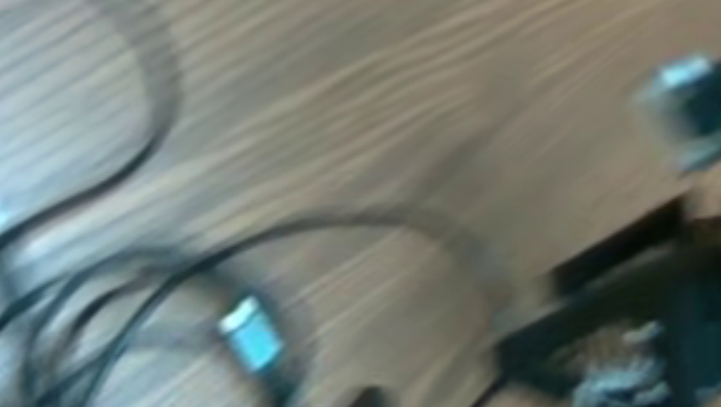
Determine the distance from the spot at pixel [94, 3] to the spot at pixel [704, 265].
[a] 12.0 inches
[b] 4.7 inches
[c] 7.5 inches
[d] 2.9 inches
[a]
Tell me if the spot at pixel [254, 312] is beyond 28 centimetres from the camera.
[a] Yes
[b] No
[a]
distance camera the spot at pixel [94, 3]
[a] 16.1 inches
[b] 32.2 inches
[a]
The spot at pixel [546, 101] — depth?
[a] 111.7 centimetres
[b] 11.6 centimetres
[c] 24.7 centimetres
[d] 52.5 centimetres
[d]
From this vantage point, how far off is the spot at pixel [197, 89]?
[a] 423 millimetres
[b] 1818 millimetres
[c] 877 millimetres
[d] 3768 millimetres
[a]
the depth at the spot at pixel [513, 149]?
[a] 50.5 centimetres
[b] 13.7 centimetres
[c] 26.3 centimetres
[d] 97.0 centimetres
[a]
